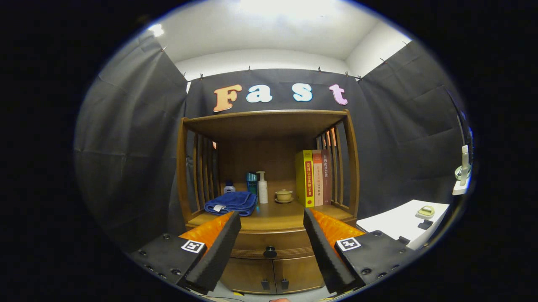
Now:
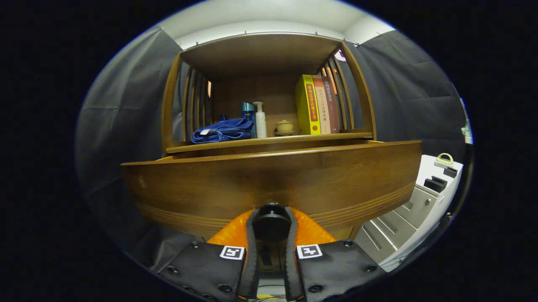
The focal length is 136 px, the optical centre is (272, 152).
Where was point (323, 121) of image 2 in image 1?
[317, 195]
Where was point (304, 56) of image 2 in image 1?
[307, 127]
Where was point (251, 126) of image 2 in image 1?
[255, 200]
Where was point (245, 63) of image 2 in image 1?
[249, 132]
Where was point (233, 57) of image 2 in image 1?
[237, 129]
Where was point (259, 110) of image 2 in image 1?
[262, 179]
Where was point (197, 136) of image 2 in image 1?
[210, 209]
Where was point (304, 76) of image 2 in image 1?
[304, 152]
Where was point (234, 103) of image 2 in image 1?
[238, 168]
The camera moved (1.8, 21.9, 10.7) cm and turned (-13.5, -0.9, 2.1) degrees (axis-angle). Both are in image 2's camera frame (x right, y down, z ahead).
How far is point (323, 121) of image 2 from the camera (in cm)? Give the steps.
Same point in image 1: (317, 195)
Lens distortion: too large to triangulate
Depth by eye ≈ 48.5 cm
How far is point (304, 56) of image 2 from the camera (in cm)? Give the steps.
Same point in image 1: (307, 127)
Lens distortion: too large to triangulate
Depth by eye ≈ 43.3 cm
